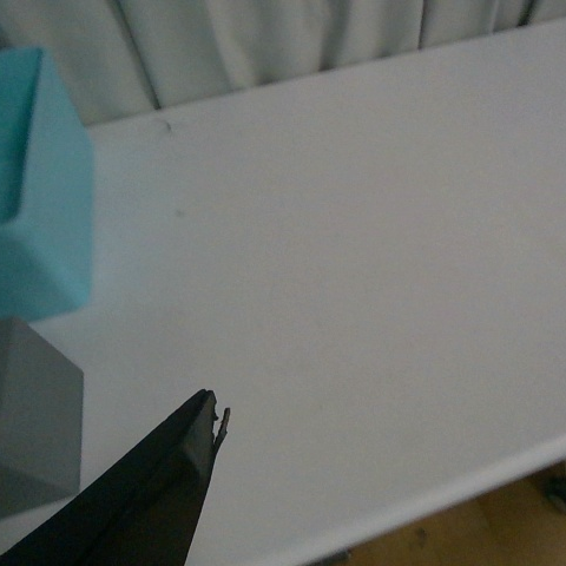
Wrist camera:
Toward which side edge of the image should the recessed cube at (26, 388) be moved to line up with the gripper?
right

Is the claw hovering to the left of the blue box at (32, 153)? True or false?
false

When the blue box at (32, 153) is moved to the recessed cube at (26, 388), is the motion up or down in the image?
down

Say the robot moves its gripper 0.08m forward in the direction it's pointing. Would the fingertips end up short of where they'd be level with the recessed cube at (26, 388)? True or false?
true

